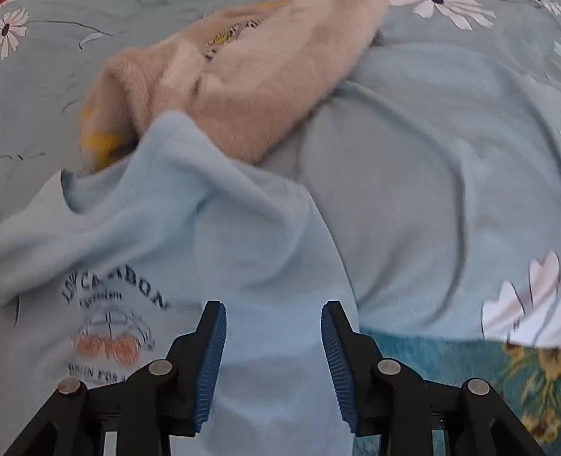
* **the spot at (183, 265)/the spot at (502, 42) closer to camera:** The spot at (183, 265)
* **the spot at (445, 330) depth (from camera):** 15.8 centimeters
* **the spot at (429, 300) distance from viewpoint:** 16.0 centimeters
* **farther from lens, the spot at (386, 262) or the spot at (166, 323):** The spot at (166, 323)
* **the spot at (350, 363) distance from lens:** 8.1 centimeters
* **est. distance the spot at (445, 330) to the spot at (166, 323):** 18.5 centimeters
